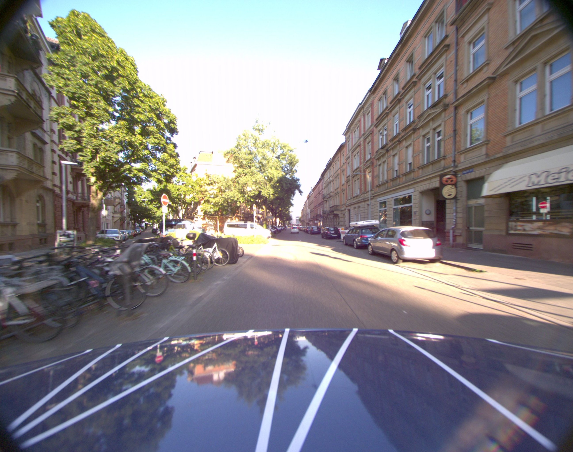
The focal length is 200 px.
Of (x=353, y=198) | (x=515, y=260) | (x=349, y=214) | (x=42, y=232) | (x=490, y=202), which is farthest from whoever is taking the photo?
(x=349, y=214)

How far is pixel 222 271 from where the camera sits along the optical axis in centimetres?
773

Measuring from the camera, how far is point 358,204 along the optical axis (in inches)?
1060

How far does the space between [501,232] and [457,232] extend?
2.29 metres

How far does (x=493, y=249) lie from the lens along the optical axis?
30.1ft

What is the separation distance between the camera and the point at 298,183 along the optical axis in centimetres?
2603

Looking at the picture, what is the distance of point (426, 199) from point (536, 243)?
7.50 meters

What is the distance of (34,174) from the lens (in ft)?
39.0

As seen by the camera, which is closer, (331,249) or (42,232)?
(331,249)

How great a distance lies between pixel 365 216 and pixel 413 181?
10.5 m

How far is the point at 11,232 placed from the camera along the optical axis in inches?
457

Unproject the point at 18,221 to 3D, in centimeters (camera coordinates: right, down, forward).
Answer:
(-1624, -41, 1215)

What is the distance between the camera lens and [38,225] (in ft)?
47.5

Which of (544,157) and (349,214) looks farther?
(349,214)

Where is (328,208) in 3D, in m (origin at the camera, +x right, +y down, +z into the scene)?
(9.90, -4.84, 48.51)

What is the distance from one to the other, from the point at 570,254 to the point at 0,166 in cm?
2386

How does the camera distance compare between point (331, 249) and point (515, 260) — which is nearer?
point (515, 260)

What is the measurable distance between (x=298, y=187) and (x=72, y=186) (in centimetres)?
2470

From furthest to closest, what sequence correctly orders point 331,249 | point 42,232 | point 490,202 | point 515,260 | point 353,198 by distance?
1. point 353,198
2. point 42,232
3. point 331,249
4. point 490,202
5. point 515,260

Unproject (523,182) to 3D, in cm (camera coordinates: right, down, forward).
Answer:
(800, -154, 683)

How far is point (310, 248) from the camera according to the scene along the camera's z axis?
14.4 meters

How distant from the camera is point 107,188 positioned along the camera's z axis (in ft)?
47.5

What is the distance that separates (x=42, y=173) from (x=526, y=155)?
25288 mm
